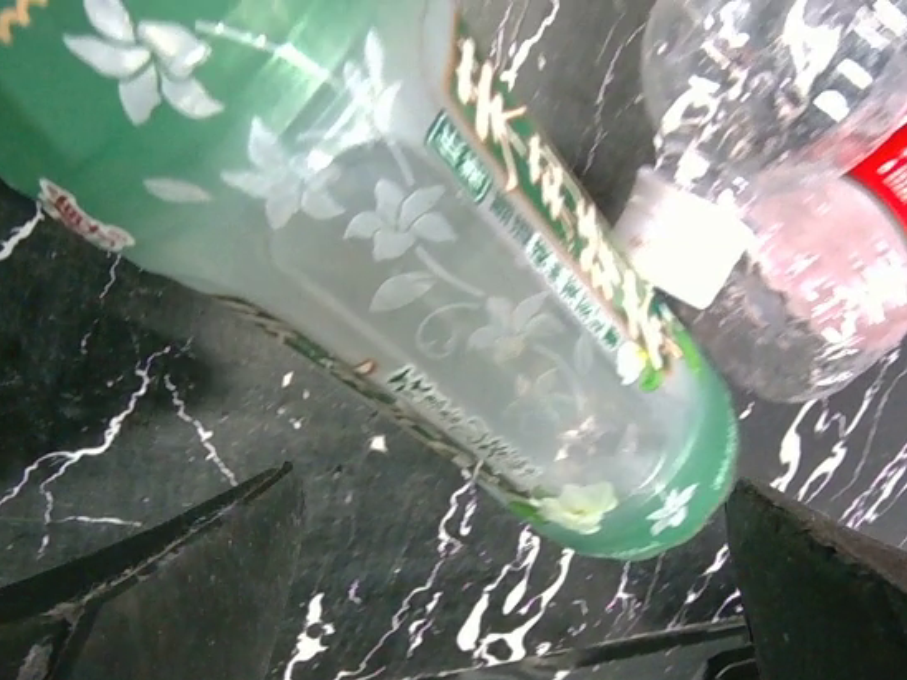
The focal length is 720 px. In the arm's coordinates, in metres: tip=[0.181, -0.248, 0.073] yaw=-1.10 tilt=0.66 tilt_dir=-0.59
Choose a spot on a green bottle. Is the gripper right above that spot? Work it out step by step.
Green bottle: at (379, 249)
Where the gripper would land: (504, 487)
Gap right in the picture ≈ -0.026 m
Gap up in the picture ≈ 0.061 m
Picture right, in the arm's axes = (cos(yaw), sin(yaw)) = (cos(-1.10), sin(-1.10)) = (0.454, -0.891)
Picture up, in the arm's axes = (-sin(yaw), cos(yaw)) = (0.891, 0.454)
Move = gap right × picture right + gap up × picture up = -0.026 × (0.454, -0.891) + 0.061 × (0.891, 0.454) = (0.043, 0.051) m
Target = tip + move = (0.181, -0.248) + (0.043, 0.051) = (0.224, -0.197) m
Distance to move = √(0.043² + 0.051²) = 0.067 m
Lined up (within 0.02 m)? 0.067 ≥ 0.02, so no
